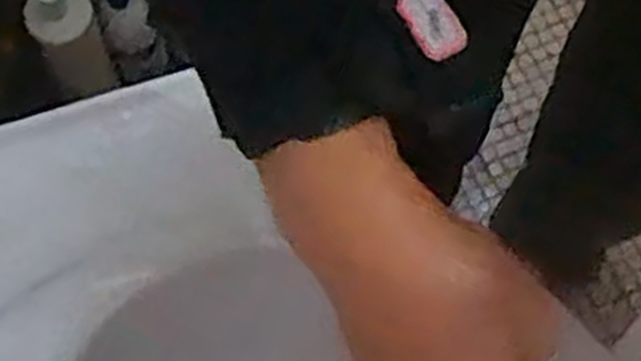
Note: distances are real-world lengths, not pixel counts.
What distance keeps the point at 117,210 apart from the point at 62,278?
0.05 meters

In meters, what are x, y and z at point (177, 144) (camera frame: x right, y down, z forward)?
(-0.081, -0.020, 0.554)

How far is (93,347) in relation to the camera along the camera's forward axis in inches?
20.39

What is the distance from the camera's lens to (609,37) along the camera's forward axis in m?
0.52

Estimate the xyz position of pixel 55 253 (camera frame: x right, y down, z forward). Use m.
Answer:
(-0.147, 0.040, 0.534)

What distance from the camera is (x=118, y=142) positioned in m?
0.55

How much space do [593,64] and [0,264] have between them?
0.34 metres

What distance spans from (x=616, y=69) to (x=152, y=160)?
25.6 cm

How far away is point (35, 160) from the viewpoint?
54.9 cm

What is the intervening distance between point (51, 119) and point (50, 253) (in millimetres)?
77

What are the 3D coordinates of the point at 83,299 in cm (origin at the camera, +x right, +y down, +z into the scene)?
(-12.9, 6.5, 52.6)

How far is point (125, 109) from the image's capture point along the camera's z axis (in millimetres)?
559

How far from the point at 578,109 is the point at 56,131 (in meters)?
0.29

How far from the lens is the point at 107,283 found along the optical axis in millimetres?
530

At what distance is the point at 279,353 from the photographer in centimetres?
62.9

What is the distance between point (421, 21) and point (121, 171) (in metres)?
0.25

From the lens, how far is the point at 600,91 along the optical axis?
1.728 ft

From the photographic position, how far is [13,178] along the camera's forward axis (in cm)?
54.5
